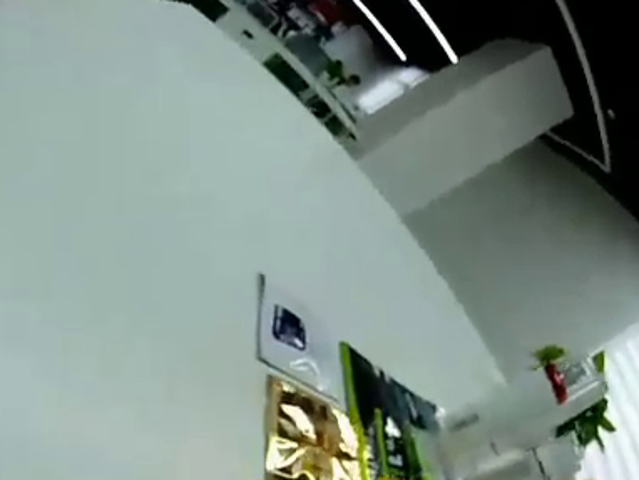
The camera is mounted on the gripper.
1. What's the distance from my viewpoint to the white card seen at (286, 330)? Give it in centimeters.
18.5 cm.
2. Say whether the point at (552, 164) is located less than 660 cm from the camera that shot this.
Yes.
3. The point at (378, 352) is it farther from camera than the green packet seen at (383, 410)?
Yes.
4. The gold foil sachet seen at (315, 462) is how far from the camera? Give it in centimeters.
13.3 cm.
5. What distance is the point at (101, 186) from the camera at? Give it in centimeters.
13.4 cm.
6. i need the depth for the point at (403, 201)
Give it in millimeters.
2901 mm.
